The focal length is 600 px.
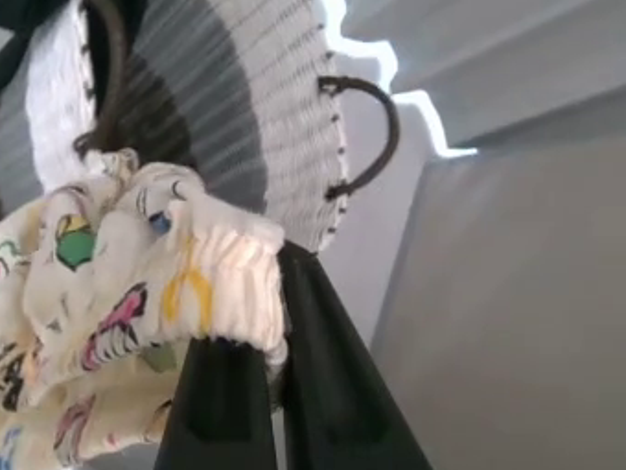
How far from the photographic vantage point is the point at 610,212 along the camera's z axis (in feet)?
4.084

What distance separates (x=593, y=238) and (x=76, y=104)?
1040 mm

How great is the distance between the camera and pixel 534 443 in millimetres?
1024

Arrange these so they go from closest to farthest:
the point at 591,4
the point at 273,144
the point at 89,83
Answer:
1. the point at 89,83
2. the point at 273,144
3. the point at 591,4

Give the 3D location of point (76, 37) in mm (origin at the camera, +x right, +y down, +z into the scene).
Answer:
(-198, -166, 485)

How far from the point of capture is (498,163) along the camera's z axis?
1.498 meters

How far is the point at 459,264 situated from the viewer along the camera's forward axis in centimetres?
138.0

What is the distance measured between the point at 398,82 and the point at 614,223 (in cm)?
56.6

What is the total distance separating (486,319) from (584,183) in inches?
13.82

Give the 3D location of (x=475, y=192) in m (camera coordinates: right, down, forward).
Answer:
(0.371, -0.095, 1.484)

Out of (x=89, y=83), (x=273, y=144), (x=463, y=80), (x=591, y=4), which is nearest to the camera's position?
(x=89, y=83)

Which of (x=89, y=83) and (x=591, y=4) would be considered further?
(x=591, y=4)

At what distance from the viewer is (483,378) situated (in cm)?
115.7

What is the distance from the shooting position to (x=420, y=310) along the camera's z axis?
4.452ft

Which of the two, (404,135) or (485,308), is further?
(404,135)

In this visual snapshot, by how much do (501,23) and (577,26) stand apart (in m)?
0.133

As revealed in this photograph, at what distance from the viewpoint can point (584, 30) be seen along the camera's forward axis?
124.8 cm

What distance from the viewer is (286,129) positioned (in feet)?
2.522

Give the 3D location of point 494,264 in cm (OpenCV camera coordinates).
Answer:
(37.1, 6.5, 132.4)

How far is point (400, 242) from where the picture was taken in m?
1.491

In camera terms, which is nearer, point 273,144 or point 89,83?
point 89,83

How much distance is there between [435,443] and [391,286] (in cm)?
41.3

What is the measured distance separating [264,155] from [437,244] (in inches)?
29.42
